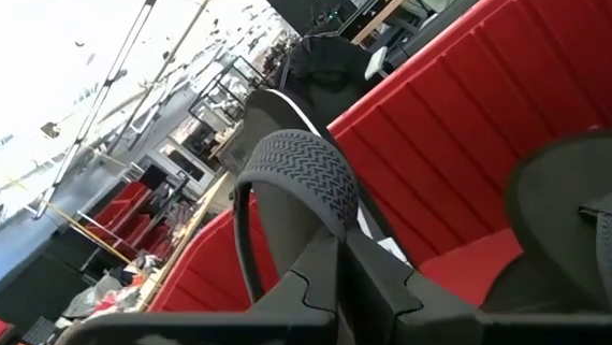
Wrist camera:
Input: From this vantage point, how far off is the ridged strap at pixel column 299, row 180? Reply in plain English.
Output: The distance between the lens and the ridged strap at pixel column 299, row 180 is 11.0 cm.
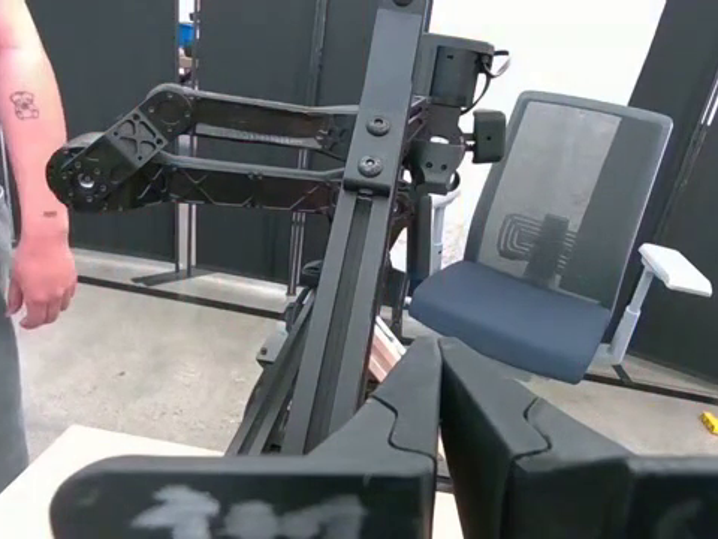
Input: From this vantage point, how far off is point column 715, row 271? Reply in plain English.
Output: The distance between the lens and point column 715, row 271 is 191.7 cm.
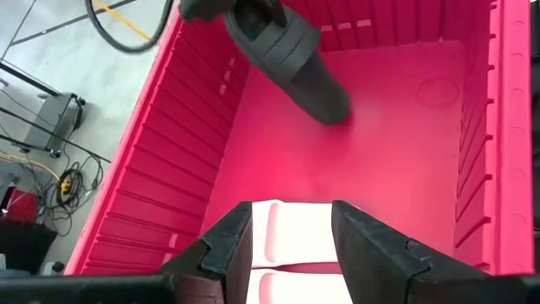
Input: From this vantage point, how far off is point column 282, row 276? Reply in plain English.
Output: The distance between the lens and point column 282, row 276 is 41.2 cm.
